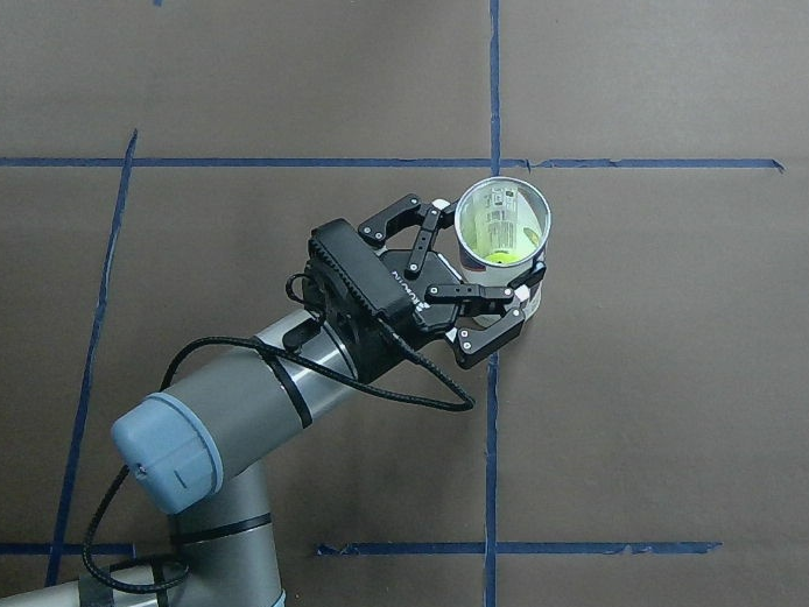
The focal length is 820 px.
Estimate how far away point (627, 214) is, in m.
0.875
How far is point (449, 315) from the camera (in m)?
0.619
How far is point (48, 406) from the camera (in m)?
0.797
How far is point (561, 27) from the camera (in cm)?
96.5
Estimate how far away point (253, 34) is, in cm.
95.3
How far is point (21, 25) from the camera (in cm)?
95.3
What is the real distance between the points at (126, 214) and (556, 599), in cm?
58.8
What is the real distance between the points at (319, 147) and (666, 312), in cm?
41.6
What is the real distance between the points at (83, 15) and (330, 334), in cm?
64.8
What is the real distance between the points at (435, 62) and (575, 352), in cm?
37.7
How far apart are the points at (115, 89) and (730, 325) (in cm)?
72.9
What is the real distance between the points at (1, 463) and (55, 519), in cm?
7.9
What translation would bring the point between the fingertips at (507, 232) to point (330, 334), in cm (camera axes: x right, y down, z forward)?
-12.4, 7.6, -10.4
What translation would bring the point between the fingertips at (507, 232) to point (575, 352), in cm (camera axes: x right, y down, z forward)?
6.7, 11.6, 14.3
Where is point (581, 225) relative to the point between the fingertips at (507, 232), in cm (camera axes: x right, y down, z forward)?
7.8, -1.4, 19.7
